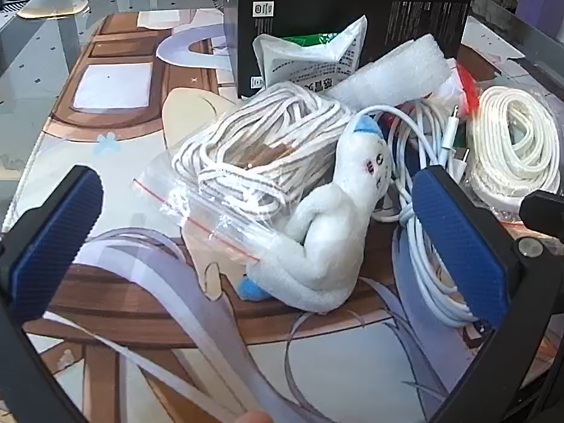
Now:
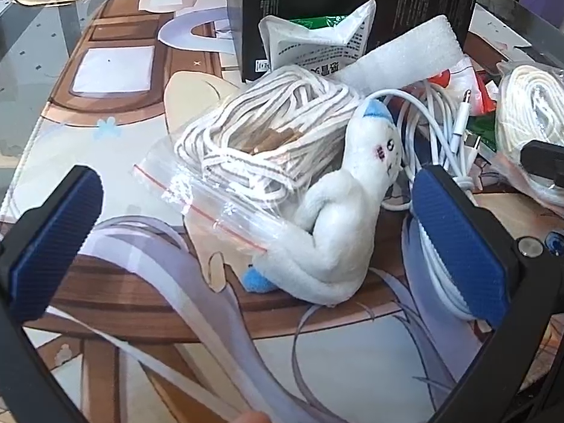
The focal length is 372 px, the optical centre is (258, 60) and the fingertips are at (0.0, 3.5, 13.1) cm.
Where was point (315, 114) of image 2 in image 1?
[307, 130]
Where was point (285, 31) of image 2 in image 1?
[279, 49]
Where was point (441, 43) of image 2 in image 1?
[429, 63]
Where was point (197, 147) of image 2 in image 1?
[194, 162]
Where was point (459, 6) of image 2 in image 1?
[450, 21]
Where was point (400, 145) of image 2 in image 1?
[390, 159]
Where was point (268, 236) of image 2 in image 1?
[261, 246]
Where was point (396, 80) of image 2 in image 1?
[385, 98]
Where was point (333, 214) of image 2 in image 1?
[323, 226]
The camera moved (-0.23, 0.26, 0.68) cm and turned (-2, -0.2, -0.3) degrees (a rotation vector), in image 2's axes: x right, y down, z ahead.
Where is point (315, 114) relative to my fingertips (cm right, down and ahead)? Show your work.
In image 1: (307, 130)
Lens distortion: small
Without the rotation = (307, 130) rotated by (2, 0.2, 0.3) degrees = (308, 117)
Parallax in x = 308 - 315 = -7 px, too small to triangulate
Estimated depth ≈ 16.4 cm
Right of the camera = (x - centre x) × depth / focal length = (315 - 258) × 16.4 / 372 = 2.5 cm
Down from the camera = (y - centre y) × depth / focal length = (114 - 60) × 16.4 / 372 = 2.4 cm
From the fingertips = (right, down, depth) - fingertips = (2.5, 2.4, 16.4) - (0.0, 3.5, 13.1) = (2.5, -1.1, 3.3) cm
Between the fingers? no
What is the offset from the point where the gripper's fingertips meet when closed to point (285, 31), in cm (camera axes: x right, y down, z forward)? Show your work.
In image 1: (279, 49)
Lens distortion: small
Without the rotation = (279, 49) rotated by (2, 0.2, 0.3) degrees = (280, 36)
Parallax in x = 280 - 285 = -5 px, too small to triangulate
Estimated depth ≈ 20.0 cm
Right of the camera = (x - centre x) × depth / focal length = (285 - 258) × 20.0 / 372 = 1.5 cm
Down from the camera = (y - centre y) × depth / focal length = (31 - 60) × 20.0 / 372 = -1.6 cm
From the fingertips = (right, down, depth) - fingertips = (1.5, -1.6, 20.0) - (0.0, 3.5, 13.1) = (1.5, -5.1, 6.9) cm
Between the fingers? no
